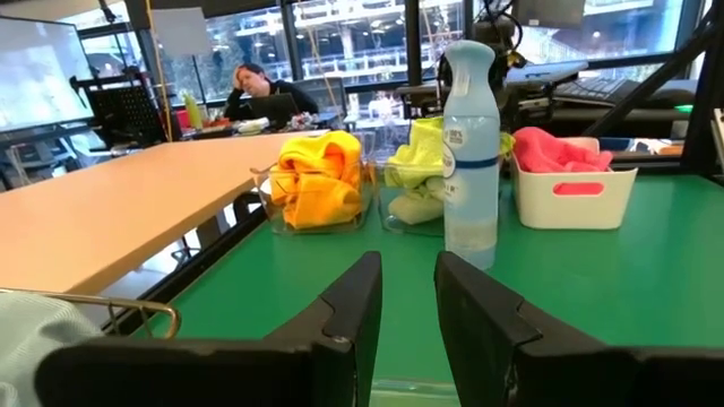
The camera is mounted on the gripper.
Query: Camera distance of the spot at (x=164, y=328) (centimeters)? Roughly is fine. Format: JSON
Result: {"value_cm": 39}
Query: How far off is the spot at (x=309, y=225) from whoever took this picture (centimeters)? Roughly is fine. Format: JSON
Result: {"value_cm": 56}
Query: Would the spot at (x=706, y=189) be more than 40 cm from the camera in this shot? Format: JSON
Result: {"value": true}
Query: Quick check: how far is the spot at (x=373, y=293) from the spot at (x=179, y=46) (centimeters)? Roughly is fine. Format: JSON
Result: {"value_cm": 384}
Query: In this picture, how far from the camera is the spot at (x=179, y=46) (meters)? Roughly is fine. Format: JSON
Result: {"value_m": 3.23}
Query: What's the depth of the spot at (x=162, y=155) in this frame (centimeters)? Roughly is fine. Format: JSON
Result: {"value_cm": 123}
